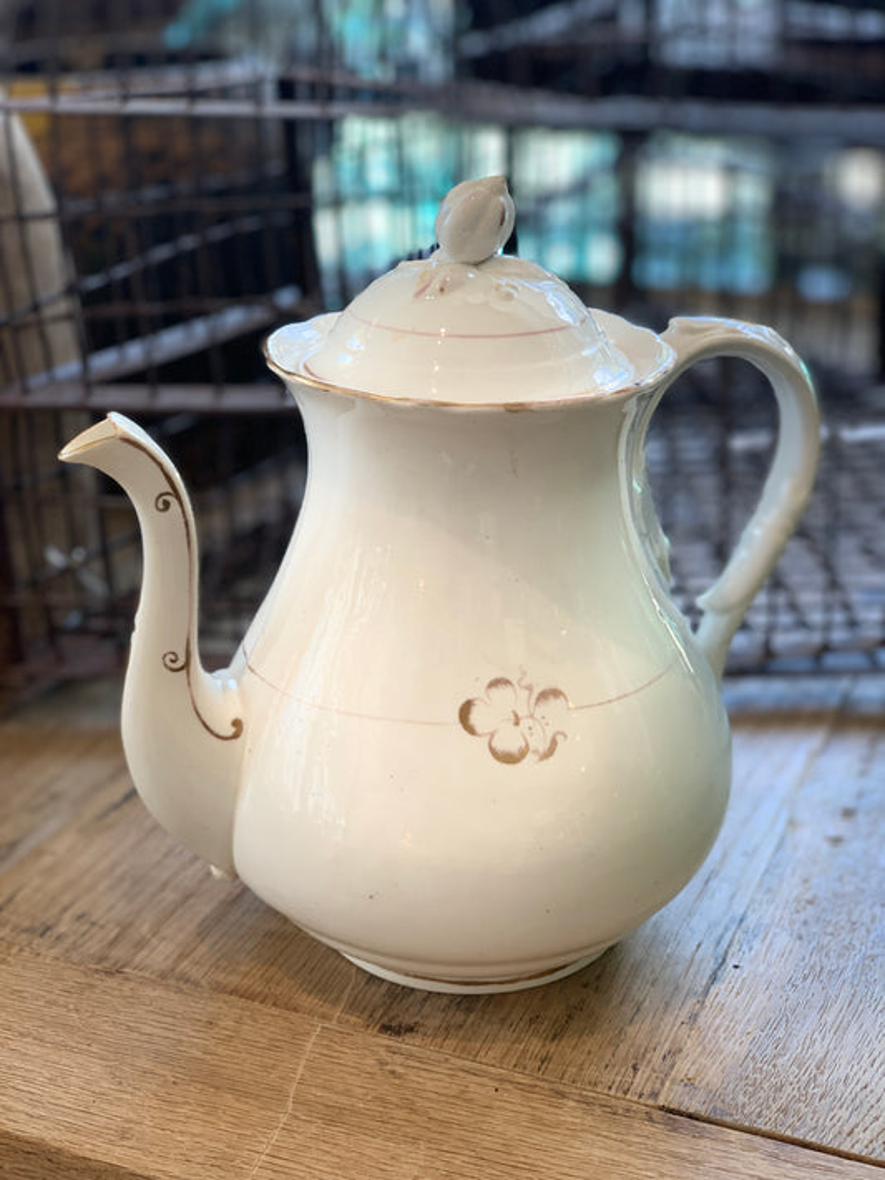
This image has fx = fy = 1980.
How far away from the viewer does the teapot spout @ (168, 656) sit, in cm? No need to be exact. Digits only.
59
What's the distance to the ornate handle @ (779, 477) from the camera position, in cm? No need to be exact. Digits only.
65
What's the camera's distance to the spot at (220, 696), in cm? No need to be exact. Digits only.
60
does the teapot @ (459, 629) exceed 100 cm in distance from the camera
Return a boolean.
False
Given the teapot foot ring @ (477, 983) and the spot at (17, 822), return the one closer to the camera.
teapot foot ring @ (477, 983)
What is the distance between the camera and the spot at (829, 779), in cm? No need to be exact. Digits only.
76
